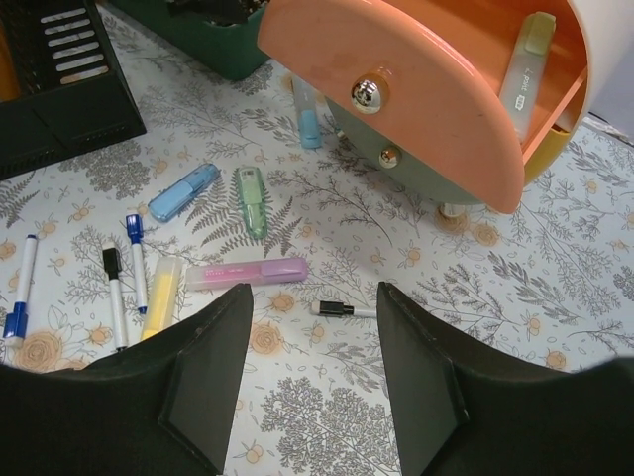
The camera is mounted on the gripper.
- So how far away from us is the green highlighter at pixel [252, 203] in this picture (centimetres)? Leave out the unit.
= 41.3
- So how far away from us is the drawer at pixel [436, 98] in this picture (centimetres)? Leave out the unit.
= 21.2
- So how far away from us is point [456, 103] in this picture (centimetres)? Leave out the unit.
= 20.6
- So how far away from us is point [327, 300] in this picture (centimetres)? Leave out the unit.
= 38.9
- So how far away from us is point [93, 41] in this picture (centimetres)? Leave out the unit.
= 50.0
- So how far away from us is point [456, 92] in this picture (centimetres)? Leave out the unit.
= 20.1
